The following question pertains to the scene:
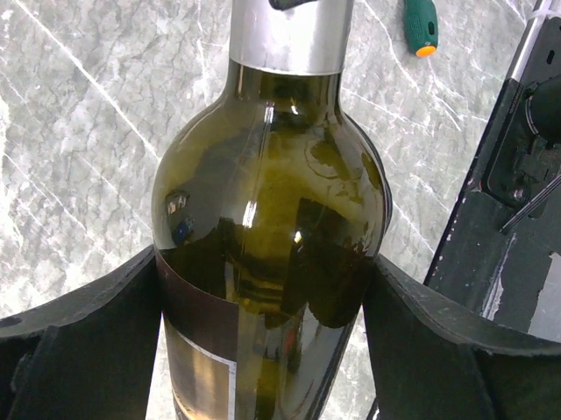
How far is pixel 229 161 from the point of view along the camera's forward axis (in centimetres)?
9.1

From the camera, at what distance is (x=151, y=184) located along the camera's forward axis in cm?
28.6

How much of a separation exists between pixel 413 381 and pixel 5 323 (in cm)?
8.9

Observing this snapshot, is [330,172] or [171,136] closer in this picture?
[330,172]

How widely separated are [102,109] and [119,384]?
0.240 metres

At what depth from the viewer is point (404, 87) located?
0.341m

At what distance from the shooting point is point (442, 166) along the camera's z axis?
34.5cm

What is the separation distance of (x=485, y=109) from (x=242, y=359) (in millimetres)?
354

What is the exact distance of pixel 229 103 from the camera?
95 mm

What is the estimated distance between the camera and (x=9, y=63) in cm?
27.0

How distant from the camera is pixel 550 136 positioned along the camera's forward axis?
1.143ft

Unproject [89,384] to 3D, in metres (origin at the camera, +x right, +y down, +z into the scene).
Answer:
(-0.040, 0.037, 0.080)

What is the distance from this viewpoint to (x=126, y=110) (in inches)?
11.24

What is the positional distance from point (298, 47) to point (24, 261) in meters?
0.268

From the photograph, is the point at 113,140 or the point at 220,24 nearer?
the point at 113,140

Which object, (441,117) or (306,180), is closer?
(306,180)

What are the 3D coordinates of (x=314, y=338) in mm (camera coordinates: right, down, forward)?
(10, 37, 108)

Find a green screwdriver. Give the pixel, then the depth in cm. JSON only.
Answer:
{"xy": [421, 24], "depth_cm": 32.2}
